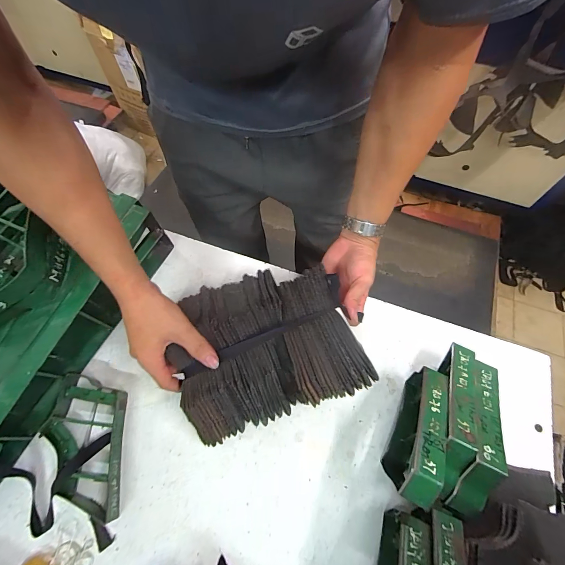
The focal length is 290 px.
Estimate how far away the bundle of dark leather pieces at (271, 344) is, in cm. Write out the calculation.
Endpoints: (180, 405), (358, 340)
Actual size ~ 26.0 cm
Size in pixels = sqrt((358 - 180)**2 + (405 - 340)**2) = 189 px
Distance from the camera = focal length * actual size / size in pixels = 290 * 26.0 / 189 = 39.9 cm
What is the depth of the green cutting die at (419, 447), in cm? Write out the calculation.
Endpoints: (425, 367), (417, 507)
Actual size ~ 17.5 cm
Size in pixels = sqrt((425 - 417)**2 + (507 - 367)**2) = 140 px
Distance from the camera = focal length * actual size / size in pixels = 290 * 17.5 / 140 = 36.2 cm
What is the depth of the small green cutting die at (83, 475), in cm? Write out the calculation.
Endpoints: (102, 386), (93, 519)
Actual size ~ 17.8 cm
Size in pixels = sqrt((102 - 93)**2 + (519 - 386)**2) = 133 px
Distance from the camera = focal length * actual size / size in pixels = 290 * 17.8 / 133 = 38.8 cm
